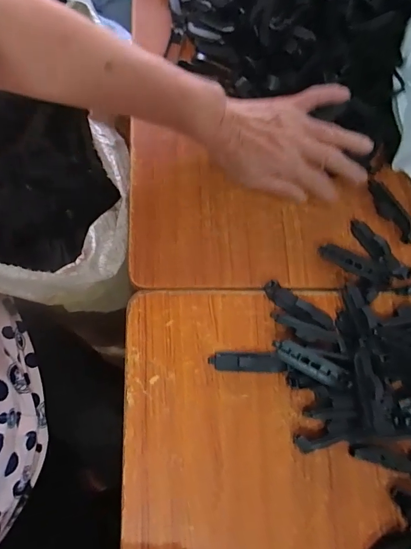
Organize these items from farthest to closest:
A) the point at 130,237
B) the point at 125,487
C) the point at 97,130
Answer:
the point at 97,130 > the point at 130,237 > the point at 125,487

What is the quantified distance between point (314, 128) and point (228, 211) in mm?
114

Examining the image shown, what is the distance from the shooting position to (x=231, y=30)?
0.429m

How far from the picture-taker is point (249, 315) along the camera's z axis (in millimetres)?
374

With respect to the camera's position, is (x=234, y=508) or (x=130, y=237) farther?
(x=130, y=237)

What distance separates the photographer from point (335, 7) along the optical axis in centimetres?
39.3

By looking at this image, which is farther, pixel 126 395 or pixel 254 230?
pixel 254 230

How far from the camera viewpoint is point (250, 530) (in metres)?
0.330

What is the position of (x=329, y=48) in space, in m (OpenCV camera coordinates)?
(0.127, -0.234, 0.403)

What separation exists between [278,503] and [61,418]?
11.21 inches

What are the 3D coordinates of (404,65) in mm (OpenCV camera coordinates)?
(201, -213, 404)

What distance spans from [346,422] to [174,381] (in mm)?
153

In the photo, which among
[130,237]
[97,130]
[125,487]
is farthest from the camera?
[97,130]

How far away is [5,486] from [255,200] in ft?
1.220

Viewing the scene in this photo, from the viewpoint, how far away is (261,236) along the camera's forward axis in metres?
0.397

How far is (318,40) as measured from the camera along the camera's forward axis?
40.4cm

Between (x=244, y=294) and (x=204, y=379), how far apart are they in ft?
0.292

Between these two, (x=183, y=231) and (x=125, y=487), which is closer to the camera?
(x=125, y=487)

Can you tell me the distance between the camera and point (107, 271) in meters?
0.395

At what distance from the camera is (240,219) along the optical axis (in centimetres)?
39.6

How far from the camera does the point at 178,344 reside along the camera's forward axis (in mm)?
357

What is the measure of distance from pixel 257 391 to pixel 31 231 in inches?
12.99

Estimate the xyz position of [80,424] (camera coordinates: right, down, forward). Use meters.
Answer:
(-0.160, 0.191, 0.480)
